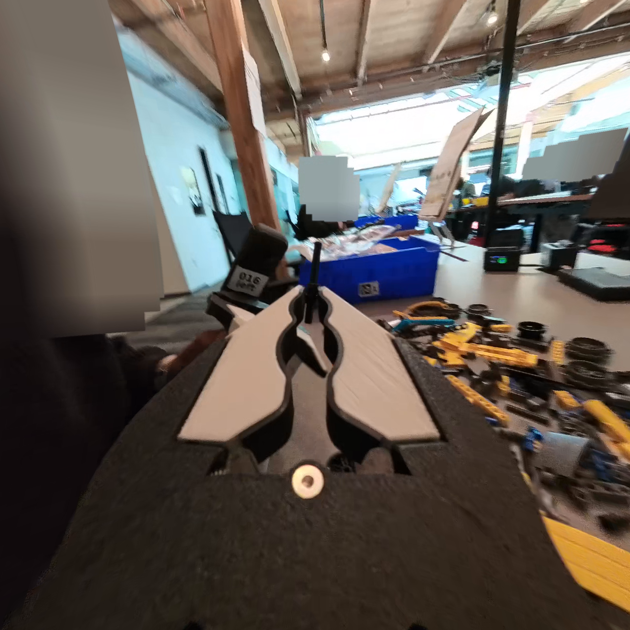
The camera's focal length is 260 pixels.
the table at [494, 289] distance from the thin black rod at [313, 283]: 20.9 inches
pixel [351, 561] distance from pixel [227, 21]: 92.1 inches
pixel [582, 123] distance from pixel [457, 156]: 246.3 inches
